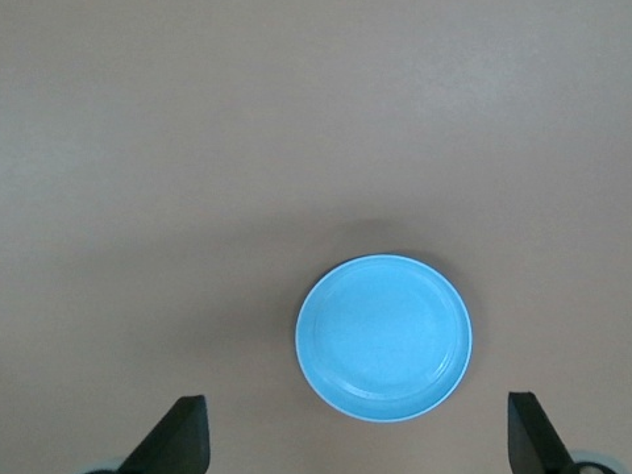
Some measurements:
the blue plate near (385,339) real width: 197 mm
